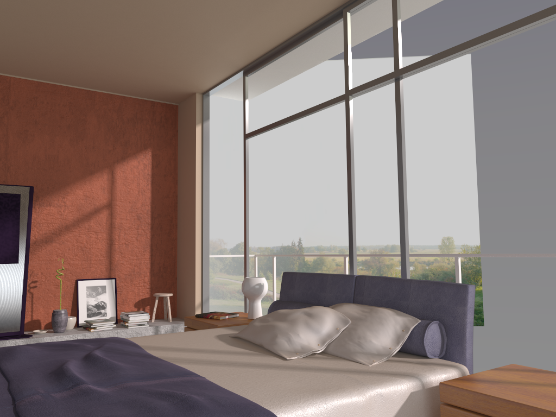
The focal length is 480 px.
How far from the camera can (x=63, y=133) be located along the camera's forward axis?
5.75 metres

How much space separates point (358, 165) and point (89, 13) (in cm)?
1950

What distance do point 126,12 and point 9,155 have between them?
7.94 ft

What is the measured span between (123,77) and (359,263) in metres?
18.2

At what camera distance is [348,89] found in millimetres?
3923

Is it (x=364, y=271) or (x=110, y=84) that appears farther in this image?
(x=364, y=271)

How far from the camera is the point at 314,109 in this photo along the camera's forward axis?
434cm

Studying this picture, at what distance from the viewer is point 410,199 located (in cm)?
2247

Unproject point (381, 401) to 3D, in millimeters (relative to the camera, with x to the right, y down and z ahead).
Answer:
(423, 784, 1957)

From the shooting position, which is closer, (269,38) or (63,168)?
(269,38)

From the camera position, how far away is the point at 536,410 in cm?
169

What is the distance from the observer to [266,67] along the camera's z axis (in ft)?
17.6

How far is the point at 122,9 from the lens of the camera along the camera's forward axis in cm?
404

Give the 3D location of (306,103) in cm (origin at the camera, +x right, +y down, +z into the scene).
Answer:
(138, -506, 2332)

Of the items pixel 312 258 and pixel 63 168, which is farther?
pixel 312 258

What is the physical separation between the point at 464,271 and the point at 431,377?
2141 centimetres

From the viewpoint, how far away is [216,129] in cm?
2362

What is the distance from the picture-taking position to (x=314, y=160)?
23.0m

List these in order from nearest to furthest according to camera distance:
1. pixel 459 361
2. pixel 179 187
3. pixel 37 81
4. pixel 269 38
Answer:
pixel 459 361 < pixel 269 38 < pixel 37 81 < pixel 179 187

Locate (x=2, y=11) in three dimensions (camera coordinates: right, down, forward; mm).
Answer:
(-2319, -1656, 4051)

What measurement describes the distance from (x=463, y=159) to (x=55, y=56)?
20608mm

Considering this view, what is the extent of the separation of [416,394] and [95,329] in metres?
4.20

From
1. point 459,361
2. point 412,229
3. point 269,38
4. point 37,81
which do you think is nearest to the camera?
point 459,361
